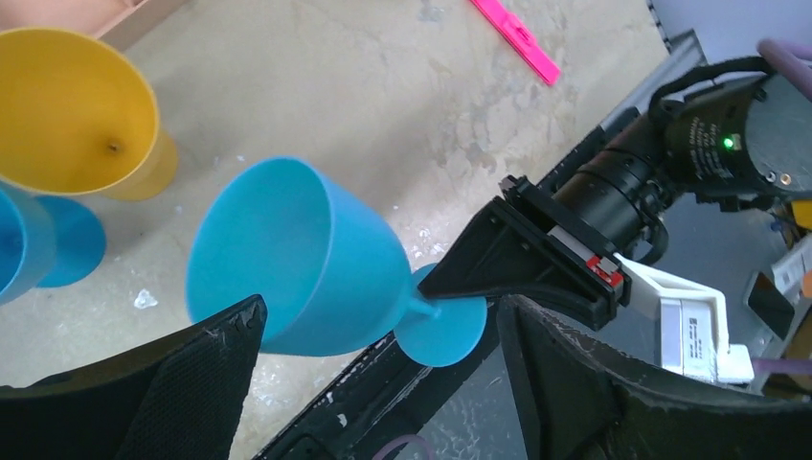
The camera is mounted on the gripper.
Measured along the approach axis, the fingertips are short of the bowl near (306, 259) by 4.5 cm.
